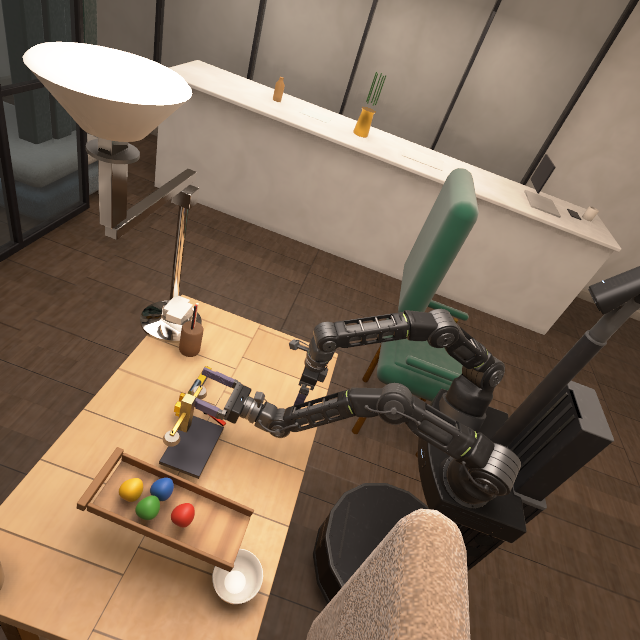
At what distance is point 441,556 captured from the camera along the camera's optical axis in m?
0.617

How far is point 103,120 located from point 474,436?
1084 mm

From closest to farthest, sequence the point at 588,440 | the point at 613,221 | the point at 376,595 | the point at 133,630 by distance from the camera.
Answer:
the point at 376,595
the point at 133,630
the point at 588,440
the point at 613,221

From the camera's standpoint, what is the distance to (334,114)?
3.915 m

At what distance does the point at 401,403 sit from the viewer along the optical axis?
116.2 centimetres

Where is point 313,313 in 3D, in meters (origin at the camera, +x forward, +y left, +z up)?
(3.343, 0.049, 0.049)

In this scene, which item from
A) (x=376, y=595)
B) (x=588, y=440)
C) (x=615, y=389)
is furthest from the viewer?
(x=615, y=389)

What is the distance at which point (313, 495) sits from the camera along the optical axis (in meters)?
2.240

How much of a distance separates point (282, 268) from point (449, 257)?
2029mm

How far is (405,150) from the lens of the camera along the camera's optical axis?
3.701m

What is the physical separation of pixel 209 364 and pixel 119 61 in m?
0.991

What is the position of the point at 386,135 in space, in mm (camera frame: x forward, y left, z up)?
(3894, -578, 1604)

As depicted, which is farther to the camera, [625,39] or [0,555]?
[625,39]

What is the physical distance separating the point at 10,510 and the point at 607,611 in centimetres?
265.5

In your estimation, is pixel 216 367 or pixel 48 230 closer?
pixel 216 367

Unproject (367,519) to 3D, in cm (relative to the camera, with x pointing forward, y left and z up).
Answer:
(195.2, -20.7, -86.9)

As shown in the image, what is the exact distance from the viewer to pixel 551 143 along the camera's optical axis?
4.179 m

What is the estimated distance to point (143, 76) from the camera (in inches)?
31.65

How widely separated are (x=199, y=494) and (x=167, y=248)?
2678mm

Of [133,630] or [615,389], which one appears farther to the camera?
[615,389]

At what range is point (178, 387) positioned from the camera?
1.473 m

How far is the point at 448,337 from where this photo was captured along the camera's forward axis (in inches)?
49.98

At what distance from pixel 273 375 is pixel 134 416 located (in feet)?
1.609
